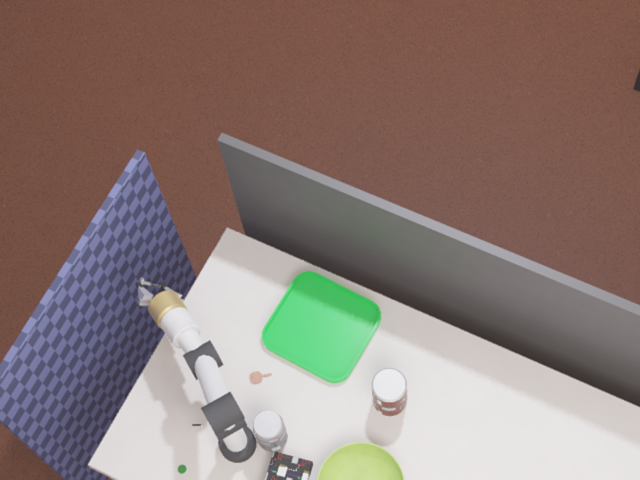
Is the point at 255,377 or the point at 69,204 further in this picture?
the point at 69,204

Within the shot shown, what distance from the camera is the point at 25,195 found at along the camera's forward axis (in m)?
3.583

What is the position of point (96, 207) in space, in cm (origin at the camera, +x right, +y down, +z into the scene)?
(-68.2, -9.9, 354.8)

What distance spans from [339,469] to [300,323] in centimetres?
34.3

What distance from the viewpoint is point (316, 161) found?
11.690ft

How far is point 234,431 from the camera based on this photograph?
2.298 metres

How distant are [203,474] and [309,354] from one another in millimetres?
345

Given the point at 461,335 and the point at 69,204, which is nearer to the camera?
the point at 461,335

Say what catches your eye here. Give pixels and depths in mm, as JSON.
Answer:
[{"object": "tray", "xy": [321, 326], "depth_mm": 2580}, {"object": "jar", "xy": [270, 430], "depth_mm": 2381}]

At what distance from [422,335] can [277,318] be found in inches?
12.78

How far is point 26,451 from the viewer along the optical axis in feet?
10.607

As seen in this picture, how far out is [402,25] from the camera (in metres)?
3.756

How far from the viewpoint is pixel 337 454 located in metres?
2.421

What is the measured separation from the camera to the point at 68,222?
353.2 cm

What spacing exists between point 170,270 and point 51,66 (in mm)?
1125

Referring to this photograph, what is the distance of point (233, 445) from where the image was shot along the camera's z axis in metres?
2.394

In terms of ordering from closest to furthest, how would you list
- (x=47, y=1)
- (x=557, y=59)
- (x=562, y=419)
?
(x=562, y=419) → (x=557, y=59) → (x=47, y=1)

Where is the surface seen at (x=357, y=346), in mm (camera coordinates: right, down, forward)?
(82, 234, 2554)
